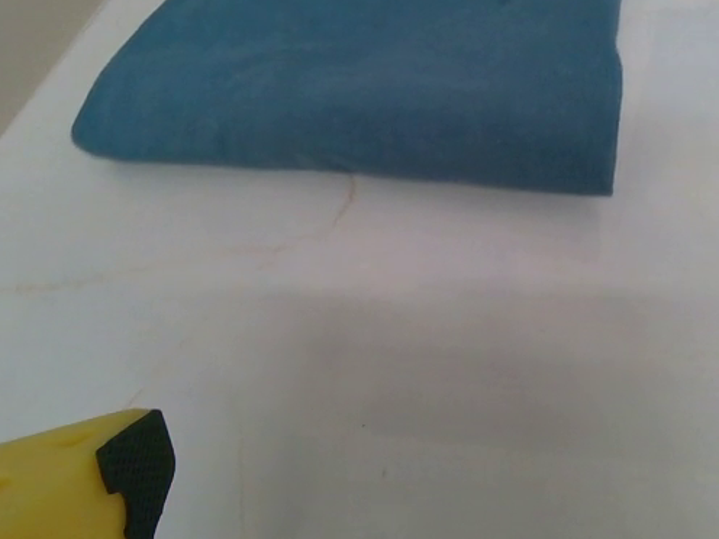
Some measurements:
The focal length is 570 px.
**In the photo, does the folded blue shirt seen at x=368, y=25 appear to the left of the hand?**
yes

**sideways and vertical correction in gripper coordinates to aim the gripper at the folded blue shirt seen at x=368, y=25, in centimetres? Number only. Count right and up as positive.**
-3.4, 4.4

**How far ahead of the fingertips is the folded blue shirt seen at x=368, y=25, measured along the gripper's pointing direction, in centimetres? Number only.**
18.6

